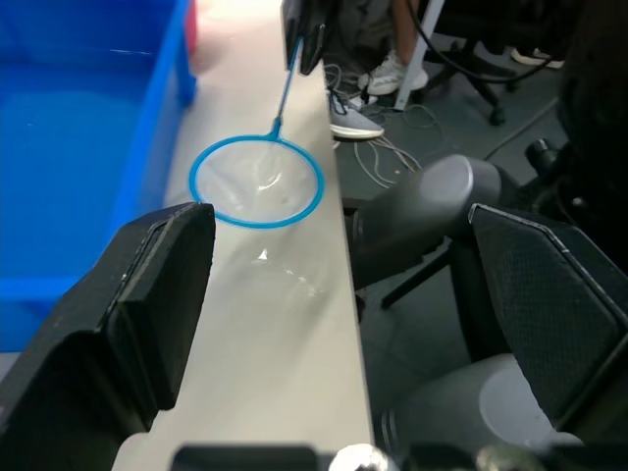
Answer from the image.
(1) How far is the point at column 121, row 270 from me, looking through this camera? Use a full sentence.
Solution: Seen from the camera, the point at column 121, row 270 lies at a depth of 6.1 centimeters.
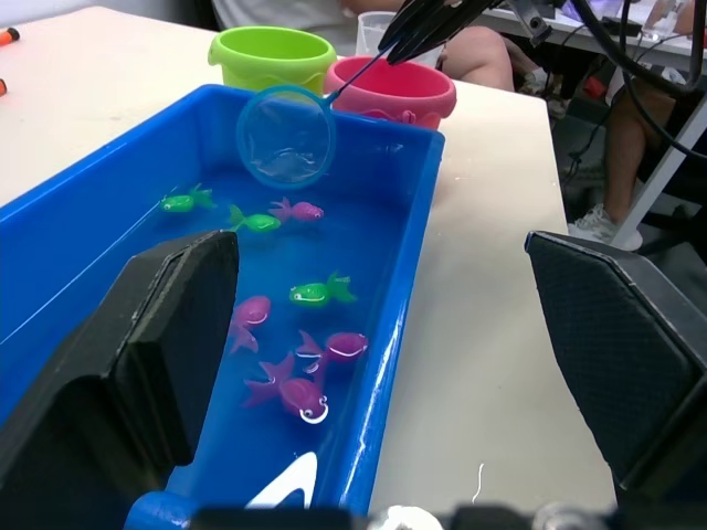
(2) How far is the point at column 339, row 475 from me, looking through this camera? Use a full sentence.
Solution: Seen from the camera, the point at column 339, row 475 lies at a depth of 13.1 centimeters.
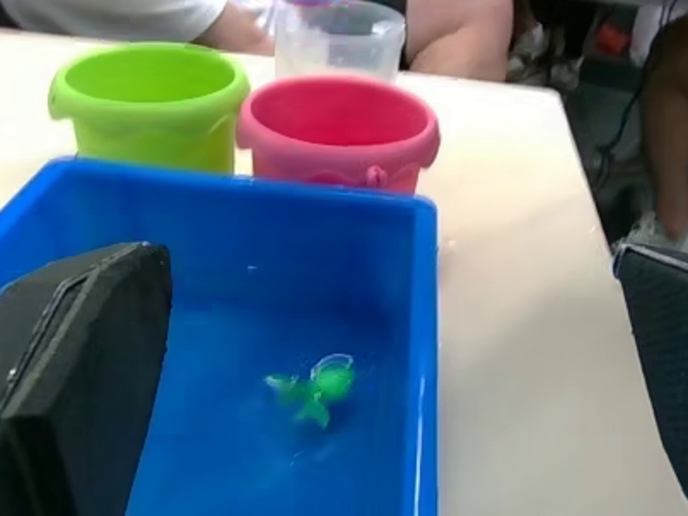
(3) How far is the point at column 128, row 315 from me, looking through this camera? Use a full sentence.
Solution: Seen from the camera, the point at column 128, row 315 lies at a depth of 7.8 centimeters.
